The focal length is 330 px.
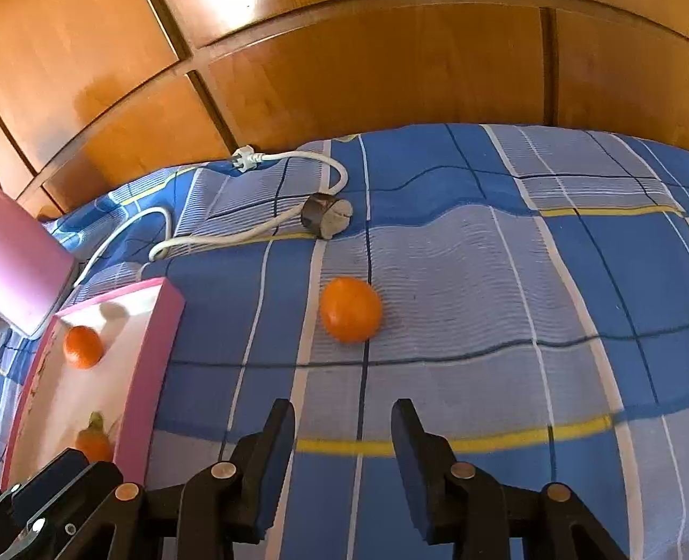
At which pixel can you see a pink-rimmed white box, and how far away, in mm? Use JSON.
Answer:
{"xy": [165, 321], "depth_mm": 214}

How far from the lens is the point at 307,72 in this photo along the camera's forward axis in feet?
0.996

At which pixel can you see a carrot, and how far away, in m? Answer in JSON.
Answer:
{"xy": [94, 441], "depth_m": 0.149}

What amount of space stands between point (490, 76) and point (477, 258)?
244 mm

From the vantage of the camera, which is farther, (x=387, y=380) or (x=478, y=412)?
(x=387, y=380)

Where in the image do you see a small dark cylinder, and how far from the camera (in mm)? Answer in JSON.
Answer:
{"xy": [327, 211], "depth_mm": 229}

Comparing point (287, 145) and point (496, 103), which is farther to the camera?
point (287, 145)

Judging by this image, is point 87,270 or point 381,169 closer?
point 381,169

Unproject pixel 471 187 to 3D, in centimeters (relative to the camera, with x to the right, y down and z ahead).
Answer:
(9.4, -7.1, 22.8)

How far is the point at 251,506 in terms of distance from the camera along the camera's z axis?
0.060 meters

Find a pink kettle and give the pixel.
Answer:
(1, 256)

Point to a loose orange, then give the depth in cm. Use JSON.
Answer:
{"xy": [351, 309], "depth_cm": 17.0}

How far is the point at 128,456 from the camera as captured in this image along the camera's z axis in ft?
0.466

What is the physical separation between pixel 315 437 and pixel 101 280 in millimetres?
291

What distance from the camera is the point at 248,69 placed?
0.300m

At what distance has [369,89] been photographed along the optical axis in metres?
0.315

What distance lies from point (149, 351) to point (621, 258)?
32.9 centimetres

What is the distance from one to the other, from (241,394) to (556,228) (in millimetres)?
237

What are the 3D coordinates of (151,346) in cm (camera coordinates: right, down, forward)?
(-13.1, 4.2, 19.3)

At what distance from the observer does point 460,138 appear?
0.283 metres

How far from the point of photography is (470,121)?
12.97 inches

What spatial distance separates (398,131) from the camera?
31.8 cm
